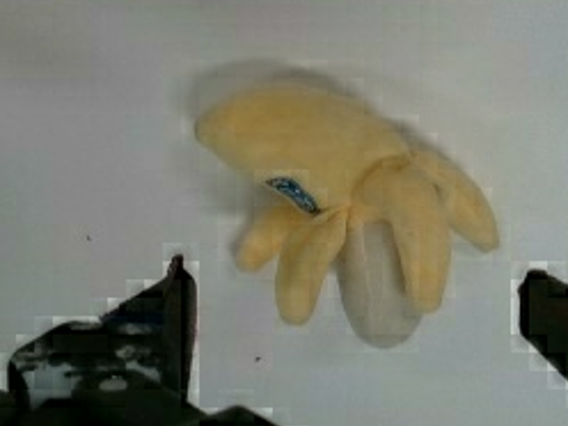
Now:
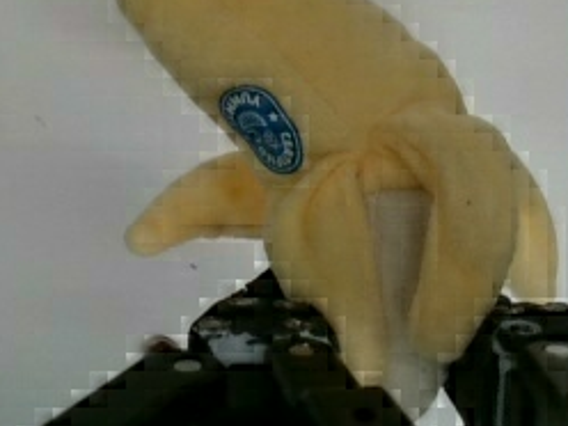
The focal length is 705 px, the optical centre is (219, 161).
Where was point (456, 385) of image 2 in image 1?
on the gripper
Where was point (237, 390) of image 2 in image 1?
on the gripper
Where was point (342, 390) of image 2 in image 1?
on the gripper
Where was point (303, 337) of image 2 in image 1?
on the gripper
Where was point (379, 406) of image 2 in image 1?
on the gripper
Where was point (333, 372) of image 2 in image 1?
on the gripper
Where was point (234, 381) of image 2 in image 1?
on the gripper
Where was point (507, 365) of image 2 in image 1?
on the gripper
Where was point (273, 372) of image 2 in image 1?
on the gripper
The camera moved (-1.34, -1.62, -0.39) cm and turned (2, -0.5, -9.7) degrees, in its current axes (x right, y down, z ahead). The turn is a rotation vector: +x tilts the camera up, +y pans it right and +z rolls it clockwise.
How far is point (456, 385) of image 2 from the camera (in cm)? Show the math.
In image 1: it moves with the camera, so can't triangulate
Depth by eye ≈ 14.9 cm
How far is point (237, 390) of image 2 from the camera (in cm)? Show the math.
In image 1: it moves with the camera, so can't triangulate
Depth by eye ≈ 10.9 cm
